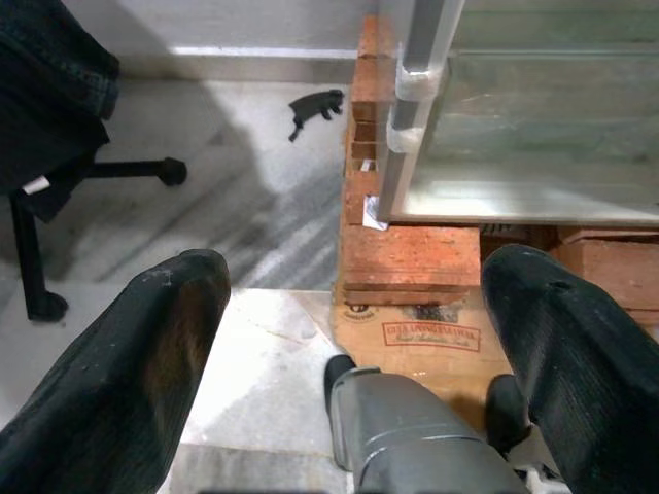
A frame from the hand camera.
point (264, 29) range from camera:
81.2 centimeters.
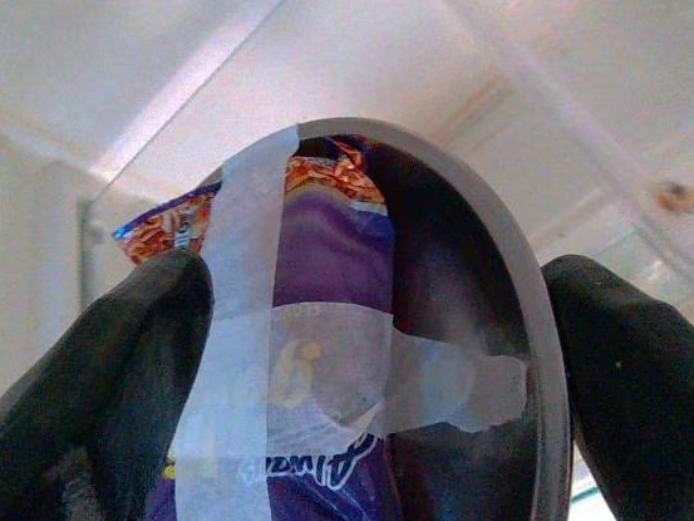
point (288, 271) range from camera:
11.1 centimeters.
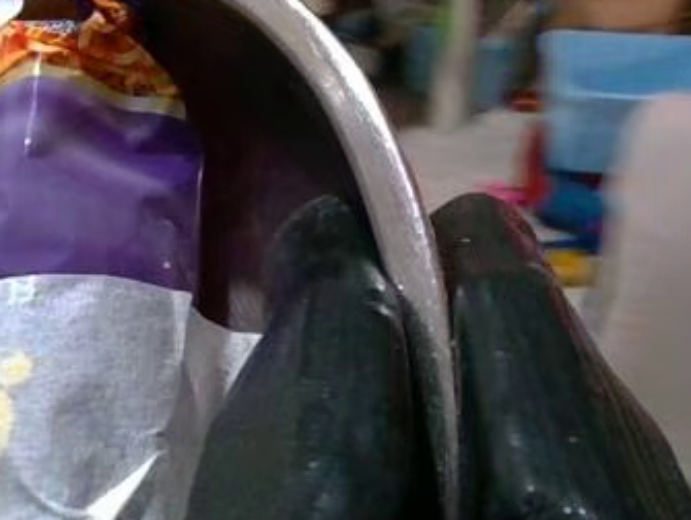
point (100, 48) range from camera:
12.0 centimeters.
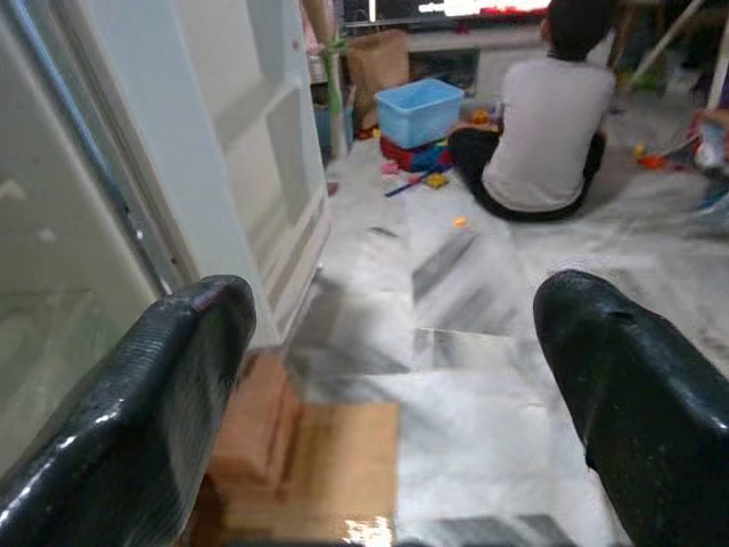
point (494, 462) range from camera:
89.2 centimeters.
